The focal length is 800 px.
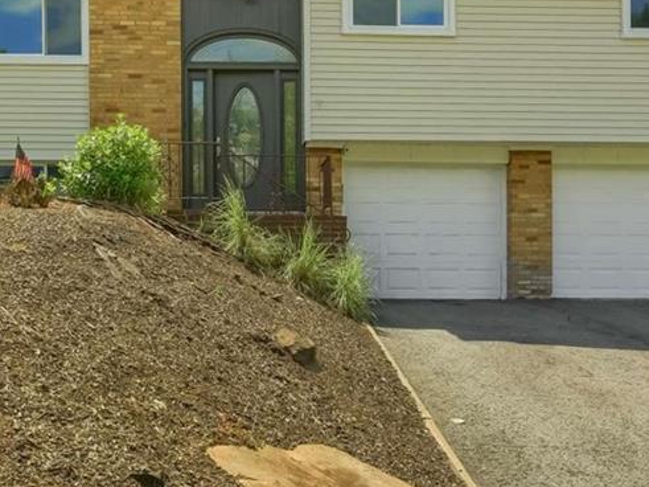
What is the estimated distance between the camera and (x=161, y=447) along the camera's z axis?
3.60 metres

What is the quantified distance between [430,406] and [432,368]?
1219 mm

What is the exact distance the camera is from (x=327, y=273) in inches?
373

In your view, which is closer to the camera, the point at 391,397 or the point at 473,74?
the point at 391,397

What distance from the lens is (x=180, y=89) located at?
12074mm

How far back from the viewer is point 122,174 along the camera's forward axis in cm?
900

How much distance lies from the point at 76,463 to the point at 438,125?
9536 mm

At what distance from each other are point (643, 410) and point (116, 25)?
9.02 m

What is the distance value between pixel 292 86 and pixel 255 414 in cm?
852

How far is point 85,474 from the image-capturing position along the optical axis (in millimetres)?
3122

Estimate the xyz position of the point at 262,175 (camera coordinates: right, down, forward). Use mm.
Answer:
(-968, -1054, 12383)

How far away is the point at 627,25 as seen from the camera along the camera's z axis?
12231 mm

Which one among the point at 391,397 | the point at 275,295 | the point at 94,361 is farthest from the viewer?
the point at 275,295

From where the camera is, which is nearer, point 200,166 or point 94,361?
point 94,361

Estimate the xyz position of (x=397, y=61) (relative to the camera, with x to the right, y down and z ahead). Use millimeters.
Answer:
(1065, -2685, 11891)

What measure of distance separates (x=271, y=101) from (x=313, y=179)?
4.80ft

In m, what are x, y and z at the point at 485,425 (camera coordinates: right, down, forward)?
(1.24, 1.40, 6.26)

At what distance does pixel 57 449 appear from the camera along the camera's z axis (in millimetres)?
3230

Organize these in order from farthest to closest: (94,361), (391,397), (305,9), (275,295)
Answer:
(305,9), (275,295), (391,397), (94,361)

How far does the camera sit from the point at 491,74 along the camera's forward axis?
39.6 feet

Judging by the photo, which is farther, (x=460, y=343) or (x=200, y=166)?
(x=200, y=166)

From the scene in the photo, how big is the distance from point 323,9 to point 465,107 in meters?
2.55

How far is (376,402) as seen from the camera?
6019mm
